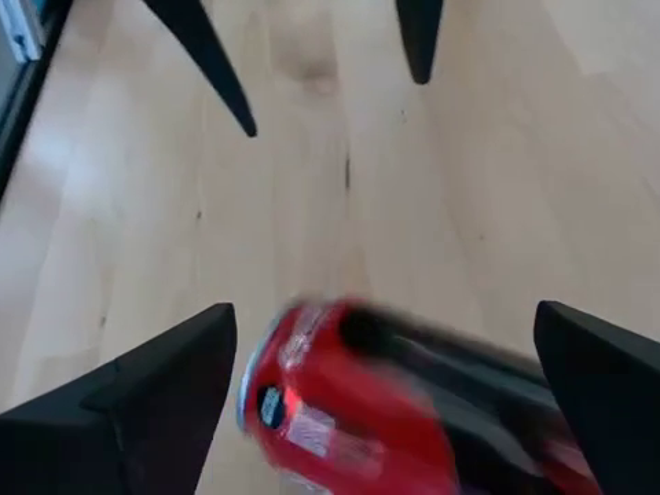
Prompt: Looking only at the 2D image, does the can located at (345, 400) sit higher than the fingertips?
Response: no

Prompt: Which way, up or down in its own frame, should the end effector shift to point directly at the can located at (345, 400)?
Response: down

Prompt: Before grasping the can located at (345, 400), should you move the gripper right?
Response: no

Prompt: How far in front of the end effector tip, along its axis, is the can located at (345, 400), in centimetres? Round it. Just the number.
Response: 1

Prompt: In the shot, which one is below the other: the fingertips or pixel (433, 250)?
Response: the fingertips

